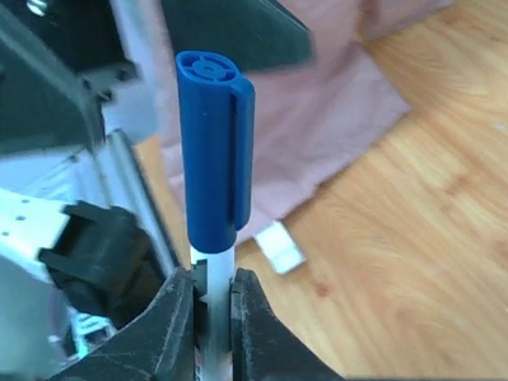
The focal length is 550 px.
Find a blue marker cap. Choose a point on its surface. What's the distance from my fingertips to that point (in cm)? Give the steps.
Where the fingertips would meet: pixel (217, 283), depth ≈ 14.9 cm
Blue marker cap: pixel (215, 93), depth ≈ 9.9 cm
Forward = object depth - fingertip depth = 9.9 - 14.9 = -5.0 cm
Right of the fingertips ≈ 0.2 cm
Down from the fingertips ≈ -4.1 cm
Total distance = √(forward² + right² + down²) = √((-5.0)² + 0.2² + (-4.1)²) = 6.5 cm
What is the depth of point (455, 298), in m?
0.467
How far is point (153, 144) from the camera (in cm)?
74.4
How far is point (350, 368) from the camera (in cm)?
46.5
